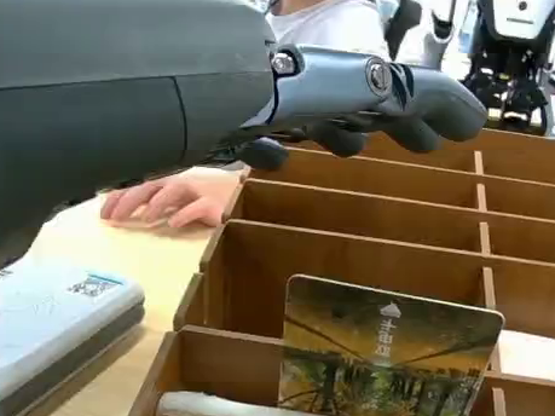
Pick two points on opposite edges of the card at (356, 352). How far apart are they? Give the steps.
Actual span ≈ 4.9 cm
Edges: (285, 339), (481, 376)
Span in pixels = √((481 − 285)² + (376 − 339)²) = 199 px
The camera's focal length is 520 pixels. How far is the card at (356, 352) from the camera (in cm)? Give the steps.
Depth = focal length × actual span / span in pixels = 520 × 4.9 / 199 = 12.8 cm
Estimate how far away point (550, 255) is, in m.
0.199
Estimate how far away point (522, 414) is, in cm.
14.5
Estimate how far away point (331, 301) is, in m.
0.122
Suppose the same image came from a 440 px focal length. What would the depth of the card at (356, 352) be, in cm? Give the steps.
Depth = focal length × actual span / span in pixels = 440 × 4.9 / 199 = 10.8 cm
